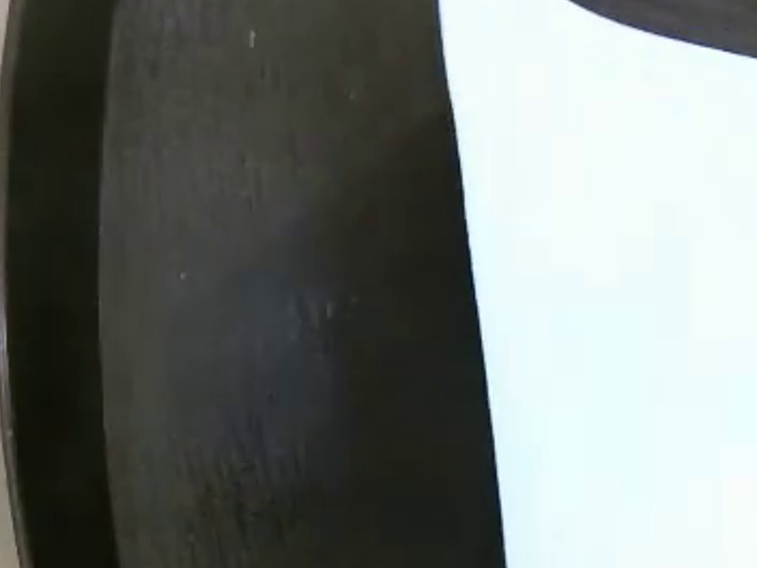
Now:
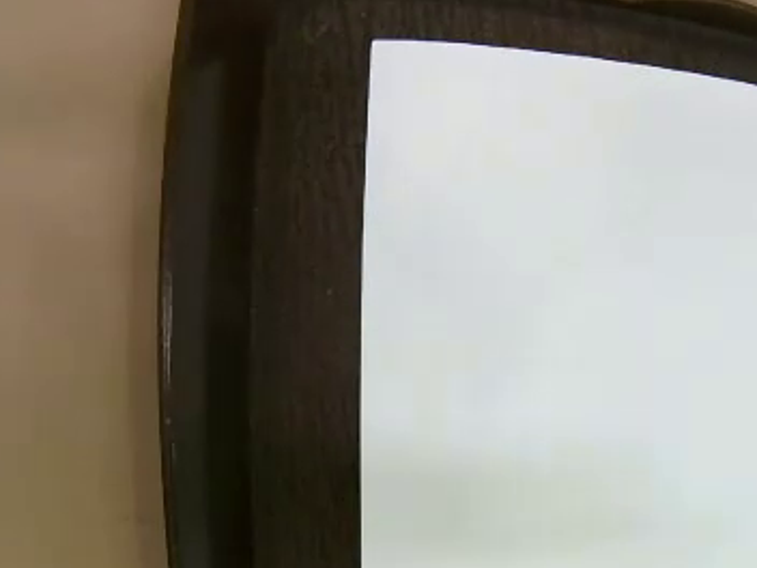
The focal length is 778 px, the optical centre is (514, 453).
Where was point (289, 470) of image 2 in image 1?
[151, 478]
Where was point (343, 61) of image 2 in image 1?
[198, 19]
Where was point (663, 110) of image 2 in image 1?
[552, 63]
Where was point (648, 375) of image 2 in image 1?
[543, 353]
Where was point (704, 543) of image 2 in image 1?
[612, 533]
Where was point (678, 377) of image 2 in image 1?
[576, 354]
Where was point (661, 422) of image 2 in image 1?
[559, 404]
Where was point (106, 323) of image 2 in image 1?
out of view
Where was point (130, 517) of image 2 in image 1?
out of view
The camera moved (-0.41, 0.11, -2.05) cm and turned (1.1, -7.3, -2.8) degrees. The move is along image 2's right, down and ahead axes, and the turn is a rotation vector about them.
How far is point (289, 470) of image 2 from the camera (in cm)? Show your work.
Match in image 1: (151, 478)
Lens distortion: too large to triangulate
Depth: about 20.3 cm
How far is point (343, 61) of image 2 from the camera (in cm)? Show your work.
Match in image 1: (198, 19)
Lens distortion: too large to triangulate
Depth: about 17.8 cm
